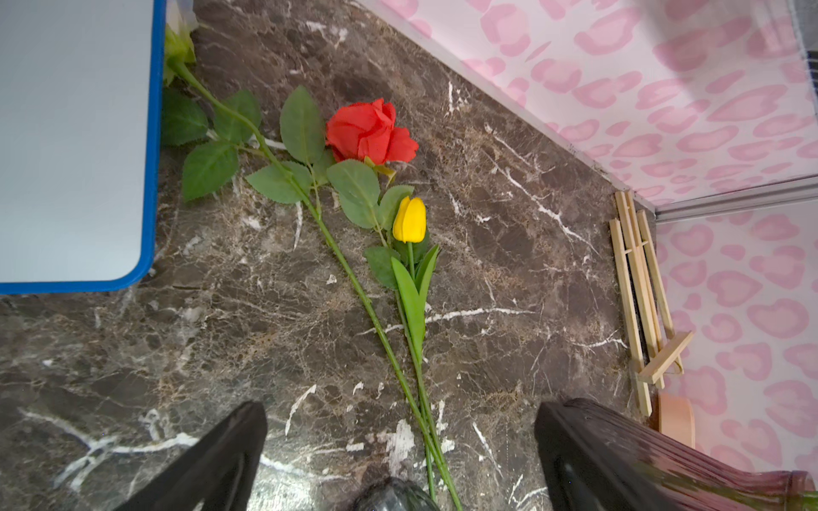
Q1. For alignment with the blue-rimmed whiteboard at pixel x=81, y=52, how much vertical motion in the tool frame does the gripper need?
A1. 0.113 m up

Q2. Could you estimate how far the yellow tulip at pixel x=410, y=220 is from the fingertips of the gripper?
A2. 0.211 m

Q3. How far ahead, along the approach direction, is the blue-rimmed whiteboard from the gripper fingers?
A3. 0.145 m

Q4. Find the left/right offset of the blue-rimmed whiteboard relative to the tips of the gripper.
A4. 0.194 m to the left

